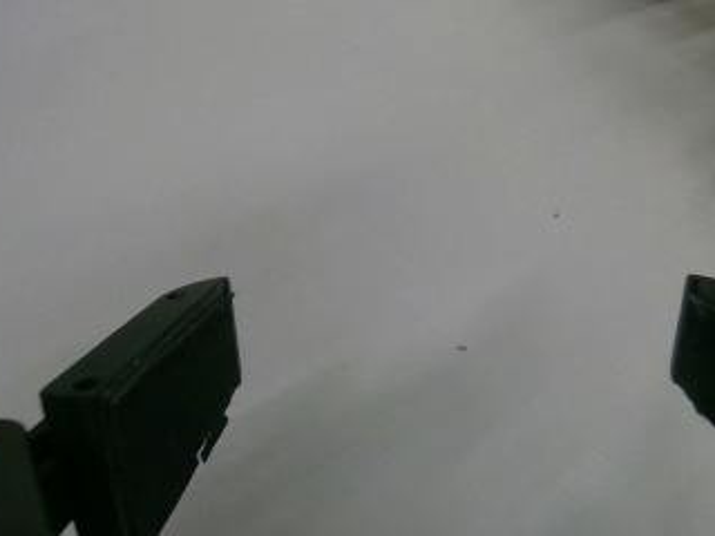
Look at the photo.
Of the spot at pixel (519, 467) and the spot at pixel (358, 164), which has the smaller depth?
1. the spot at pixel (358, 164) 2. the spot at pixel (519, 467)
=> 2
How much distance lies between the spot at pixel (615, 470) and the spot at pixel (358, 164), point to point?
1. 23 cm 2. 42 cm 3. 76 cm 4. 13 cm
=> 4
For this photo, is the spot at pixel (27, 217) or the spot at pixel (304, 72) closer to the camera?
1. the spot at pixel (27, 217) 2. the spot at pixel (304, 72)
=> 1
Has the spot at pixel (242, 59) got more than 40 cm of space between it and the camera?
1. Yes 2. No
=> 2
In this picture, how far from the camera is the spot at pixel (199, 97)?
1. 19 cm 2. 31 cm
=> 1
